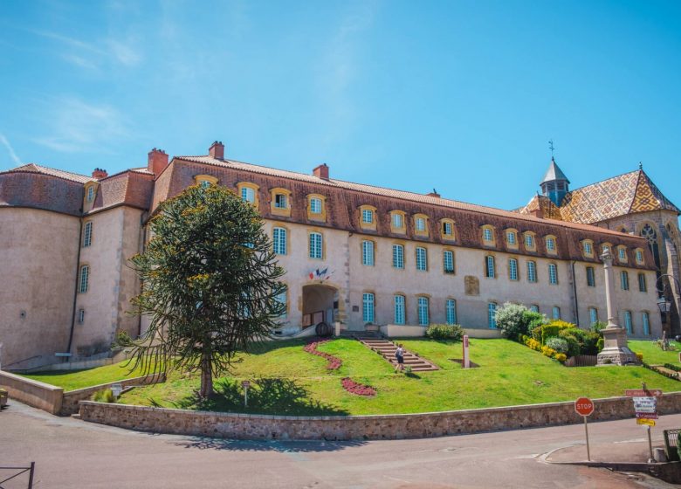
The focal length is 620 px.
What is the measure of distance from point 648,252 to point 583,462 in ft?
130

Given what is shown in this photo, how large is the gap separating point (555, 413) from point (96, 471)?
1547 cm

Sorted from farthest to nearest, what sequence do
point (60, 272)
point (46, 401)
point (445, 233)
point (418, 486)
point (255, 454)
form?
point (445, 233) > point (60, 272) > point (46, 401) > point (255, 454) > point (418, 486)

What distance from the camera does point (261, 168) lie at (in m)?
38.8

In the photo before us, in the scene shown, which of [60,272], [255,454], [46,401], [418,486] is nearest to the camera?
[418,486]

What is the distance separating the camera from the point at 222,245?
21516 mm

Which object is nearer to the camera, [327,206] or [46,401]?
[46,401]

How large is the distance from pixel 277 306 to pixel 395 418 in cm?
609

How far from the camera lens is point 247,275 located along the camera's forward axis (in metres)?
22.2

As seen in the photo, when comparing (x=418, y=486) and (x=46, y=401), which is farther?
(x=46, y=401)

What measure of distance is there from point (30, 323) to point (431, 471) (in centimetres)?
2479

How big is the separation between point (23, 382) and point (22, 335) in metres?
9.09

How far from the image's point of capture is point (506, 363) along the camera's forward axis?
30.2m

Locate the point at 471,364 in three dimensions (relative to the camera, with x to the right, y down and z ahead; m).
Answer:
(6.17, 5.63, 28.97)

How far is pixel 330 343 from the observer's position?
28.8 metres

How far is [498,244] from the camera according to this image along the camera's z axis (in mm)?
42219

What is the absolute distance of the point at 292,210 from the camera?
33812 millimetres

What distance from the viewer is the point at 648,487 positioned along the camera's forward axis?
15305 mm

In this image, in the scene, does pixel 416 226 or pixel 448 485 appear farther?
pixel 416 226

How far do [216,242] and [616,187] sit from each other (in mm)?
49275

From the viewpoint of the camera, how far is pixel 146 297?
21891 mm

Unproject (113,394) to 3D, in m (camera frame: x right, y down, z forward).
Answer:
(-7.82, 5.15, 21.23)

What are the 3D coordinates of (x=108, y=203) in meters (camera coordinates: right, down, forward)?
(-12.57, -2.25, 33.47)
